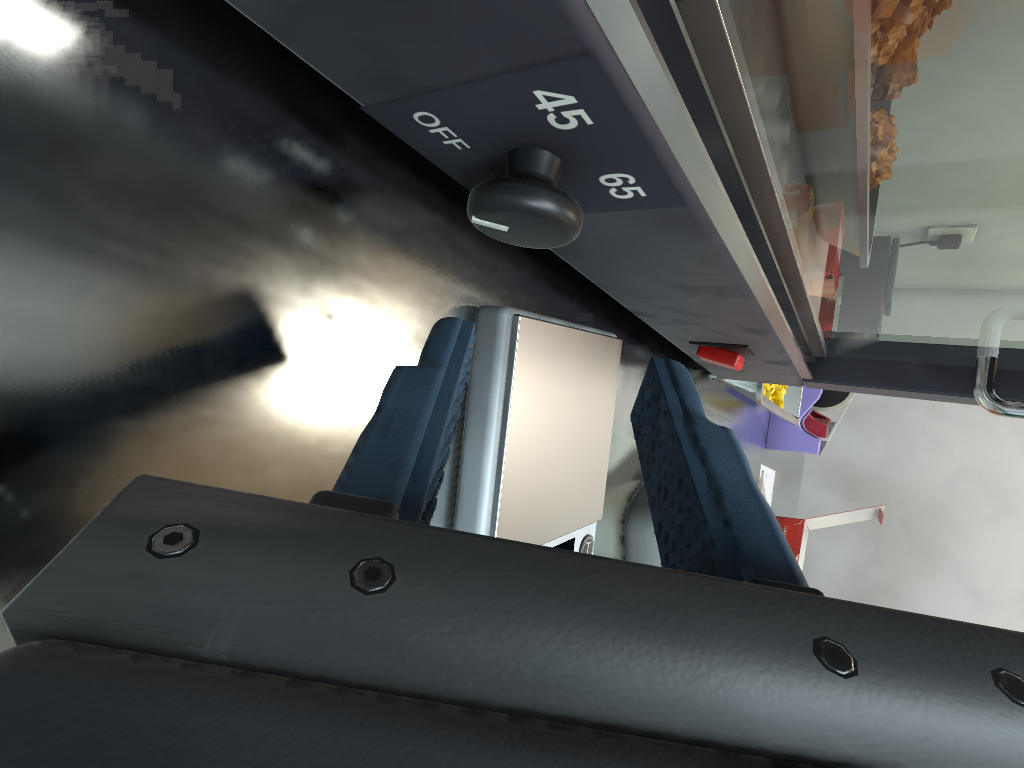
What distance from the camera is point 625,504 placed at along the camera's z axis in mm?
374

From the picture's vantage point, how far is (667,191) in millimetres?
158

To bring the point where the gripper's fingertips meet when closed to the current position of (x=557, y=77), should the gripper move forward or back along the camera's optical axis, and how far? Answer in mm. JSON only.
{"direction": "back", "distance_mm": 35}

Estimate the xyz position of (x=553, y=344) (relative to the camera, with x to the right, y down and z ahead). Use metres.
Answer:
(0.017, -0.016, 0.230)

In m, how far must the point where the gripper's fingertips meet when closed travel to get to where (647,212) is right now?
0.064

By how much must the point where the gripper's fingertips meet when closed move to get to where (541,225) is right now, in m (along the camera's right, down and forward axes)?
(-0.004, -0.038, -0.007)

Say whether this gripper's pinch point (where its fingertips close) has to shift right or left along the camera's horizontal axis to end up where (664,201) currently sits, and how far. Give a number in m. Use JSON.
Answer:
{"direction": "right", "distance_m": 0.033}

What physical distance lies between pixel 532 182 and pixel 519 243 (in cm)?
2.7

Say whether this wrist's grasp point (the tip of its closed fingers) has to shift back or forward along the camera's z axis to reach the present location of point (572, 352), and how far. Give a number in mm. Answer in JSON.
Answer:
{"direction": "forward", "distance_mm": 92}

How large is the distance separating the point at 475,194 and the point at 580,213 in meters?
0.028

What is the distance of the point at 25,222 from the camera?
102mm

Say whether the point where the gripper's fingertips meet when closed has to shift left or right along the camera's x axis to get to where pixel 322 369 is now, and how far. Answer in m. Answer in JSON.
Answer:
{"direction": "left", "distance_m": 0.066}

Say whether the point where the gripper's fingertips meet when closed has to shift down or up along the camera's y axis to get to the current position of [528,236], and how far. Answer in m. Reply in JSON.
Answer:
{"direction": "up", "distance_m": 0.038}

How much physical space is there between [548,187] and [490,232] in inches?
1.00

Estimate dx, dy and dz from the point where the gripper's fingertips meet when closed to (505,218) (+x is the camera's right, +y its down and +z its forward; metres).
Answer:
(-0.014, -0.040, -0.007)

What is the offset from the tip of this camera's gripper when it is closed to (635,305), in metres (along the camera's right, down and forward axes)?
(0.053, -0.037, 0.139)

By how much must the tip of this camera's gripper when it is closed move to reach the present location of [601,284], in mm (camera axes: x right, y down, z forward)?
(31, -44, 112)

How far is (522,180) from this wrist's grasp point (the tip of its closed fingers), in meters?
0.050

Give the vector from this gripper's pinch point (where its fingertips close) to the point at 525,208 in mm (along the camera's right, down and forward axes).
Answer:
(-9, -40, -14)

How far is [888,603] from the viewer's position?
4.867 feet
